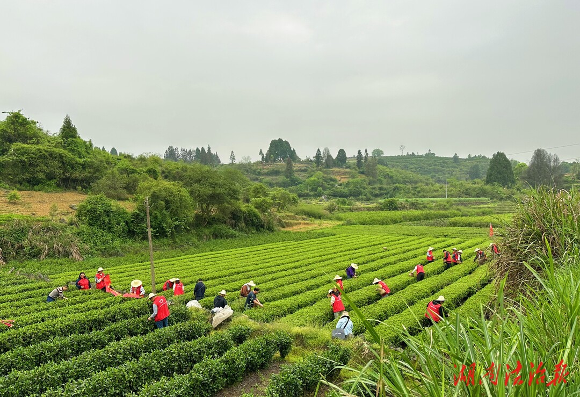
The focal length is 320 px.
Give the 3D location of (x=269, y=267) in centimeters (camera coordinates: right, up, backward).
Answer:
(-142, -474, -2223)

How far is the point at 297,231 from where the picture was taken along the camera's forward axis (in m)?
46.8

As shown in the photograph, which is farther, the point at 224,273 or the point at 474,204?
the point at 474,204

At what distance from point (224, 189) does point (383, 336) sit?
30.5m

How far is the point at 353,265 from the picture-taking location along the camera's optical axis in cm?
1819

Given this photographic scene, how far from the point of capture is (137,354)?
9.04 meters

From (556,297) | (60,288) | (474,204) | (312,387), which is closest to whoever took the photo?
(556,297)

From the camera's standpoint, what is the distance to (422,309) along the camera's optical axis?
12.5m

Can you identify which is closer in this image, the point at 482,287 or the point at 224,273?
the point at 482,287

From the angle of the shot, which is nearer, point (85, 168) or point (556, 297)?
point (556, 297)

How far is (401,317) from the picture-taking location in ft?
37.9

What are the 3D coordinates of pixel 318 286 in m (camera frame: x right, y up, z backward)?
(1.50, -4.68, -17.25)

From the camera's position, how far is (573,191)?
28.0ft

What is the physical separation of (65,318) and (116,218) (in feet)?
69.0

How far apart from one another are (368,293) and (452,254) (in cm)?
971

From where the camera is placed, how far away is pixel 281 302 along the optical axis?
1407cm

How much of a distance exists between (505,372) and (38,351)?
11.0m

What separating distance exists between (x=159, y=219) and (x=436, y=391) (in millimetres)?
32705

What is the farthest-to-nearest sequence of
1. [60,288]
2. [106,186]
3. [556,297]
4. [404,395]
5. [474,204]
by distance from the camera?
[474,204]
[106,186]
[60,288]
[556,297]
[404,395]

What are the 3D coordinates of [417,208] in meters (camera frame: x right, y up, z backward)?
(27.41, -2.08, -69.81)

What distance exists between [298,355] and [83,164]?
44528 mm

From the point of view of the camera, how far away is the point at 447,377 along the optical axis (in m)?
2.91

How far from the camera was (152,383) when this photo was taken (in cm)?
709
